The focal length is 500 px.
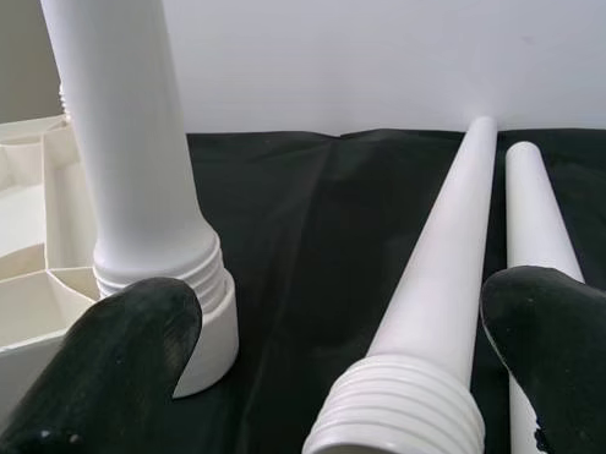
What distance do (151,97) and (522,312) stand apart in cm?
13.2

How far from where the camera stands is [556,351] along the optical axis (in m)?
0.076

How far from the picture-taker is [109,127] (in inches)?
6.43

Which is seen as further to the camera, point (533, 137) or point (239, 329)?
point (533, 137)

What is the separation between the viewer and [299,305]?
24.5 cm

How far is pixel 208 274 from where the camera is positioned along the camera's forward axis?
197 mm

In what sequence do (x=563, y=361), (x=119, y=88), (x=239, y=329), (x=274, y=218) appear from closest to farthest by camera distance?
(x=563, y=361) → (x=119, y=88) → (x=239, y=329) → (x=274, y=218)

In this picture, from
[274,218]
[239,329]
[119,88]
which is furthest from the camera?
[274,218]

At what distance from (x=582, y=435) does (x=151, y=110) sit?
14.9 centimetres

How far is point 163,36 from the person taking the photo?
0.165 meters

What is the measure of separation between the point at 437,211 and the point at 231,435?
0.152 m

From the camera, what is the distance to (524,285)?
89mm

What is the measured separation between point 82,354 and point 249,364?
14.9cm

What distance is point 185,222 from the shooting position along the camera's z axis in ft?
0.627

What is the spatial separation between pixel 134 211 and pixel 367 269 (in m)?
0.137

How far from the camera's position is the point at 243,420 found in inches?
7.18

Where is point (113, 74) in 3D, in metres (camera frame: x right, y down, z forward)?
(-0.060, -0.048, 0.157)

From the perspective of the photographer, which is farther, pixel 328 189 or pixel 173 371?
pixel 328 189

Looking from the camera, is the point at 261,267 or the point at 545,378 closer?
the point at 545,378

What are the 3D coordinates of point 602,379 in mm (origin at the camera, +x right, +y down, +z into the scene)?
(40, 21, 66)

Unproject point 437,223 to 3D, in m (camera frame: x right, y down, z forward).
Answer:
(0.066, -0.002, 0.244)

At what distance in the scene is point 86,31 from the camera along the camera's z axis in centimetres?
15.1

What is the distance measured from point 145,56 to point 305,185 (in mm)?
223
